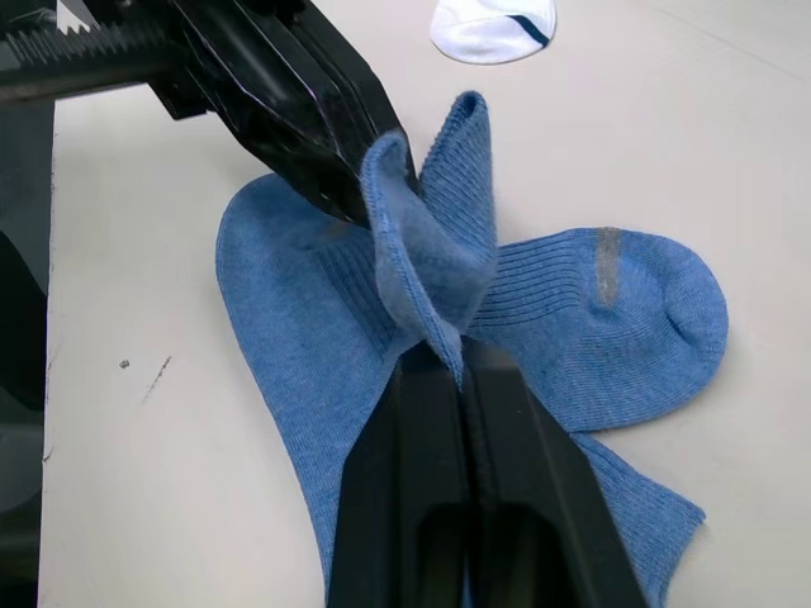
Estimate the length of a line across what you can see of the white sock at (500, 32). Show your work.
True size ~ 7.8 cm
Edges: (431, 32), (553, 32)
Apparent size = 553 - 431 = 122 px
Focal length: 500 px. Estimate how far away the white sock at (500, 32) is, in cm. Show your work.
Distance = focal length * true size / apparent size = 500 * 7.8 / 122 = 32.0 cm
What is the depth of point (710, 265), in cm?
18.8
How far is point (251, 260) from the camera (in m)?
0.201
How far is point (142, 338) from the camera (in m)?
0.195
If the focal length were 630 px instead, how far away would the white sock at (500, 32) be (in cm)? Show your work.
Distance = focal length * true size / apparent size = 630 * 7.8 / 122 = 40.3 cm
